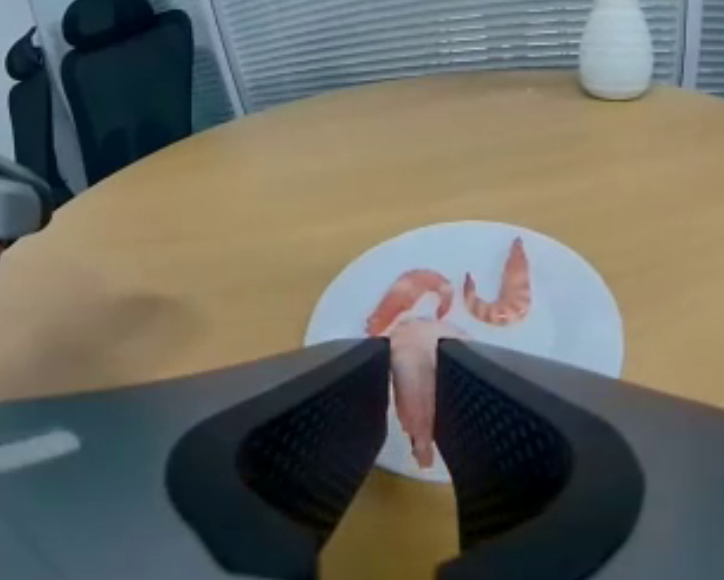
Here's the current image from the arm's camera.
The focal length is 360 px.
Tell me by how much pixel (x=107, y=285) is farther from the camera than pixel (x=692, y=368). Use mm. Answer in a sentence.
Seen from the camera, pixel (x=107, y=285) lies further off than pixel (x=692, y=368) by about 165 millimeters.
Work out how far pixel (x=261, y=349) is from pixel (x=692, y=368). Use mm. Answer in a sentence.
A string stretched from pixel (x=261, y=349) to pixel (x=692, y=368) would measure 215 millimeters.
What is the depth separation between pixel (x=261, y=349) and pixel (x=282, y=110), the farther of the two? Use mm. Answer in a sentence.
The camera's distance to pixel (x=282, y=110) is greater than its distance to pixel (x=261, y=349) by 390 millimeters.
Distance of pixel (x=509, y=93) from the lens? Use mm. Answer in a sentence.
From the lens, pixel (x=509, y=93) is about 435 millimeters away.
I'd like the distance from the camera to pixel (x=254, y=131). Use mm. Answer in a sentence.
Pixel (x=254, y=131) appears at a camera distance of 533 millimeters.
